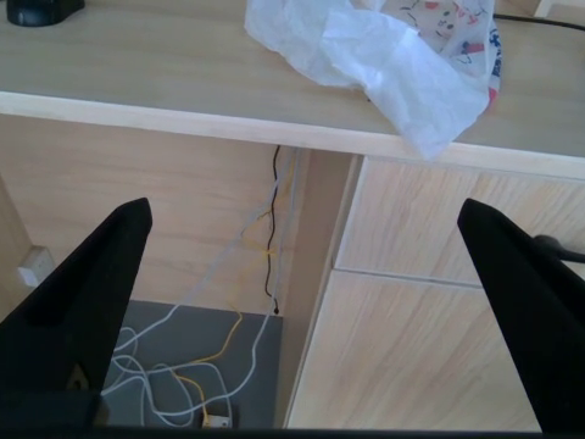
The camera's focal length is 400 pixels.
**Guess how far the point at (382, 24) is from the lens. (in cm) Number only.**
23.5

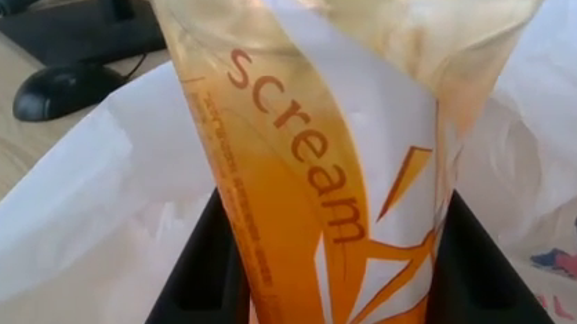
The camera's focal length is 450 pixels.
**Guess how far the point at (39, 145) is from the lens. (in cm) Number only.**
31.9

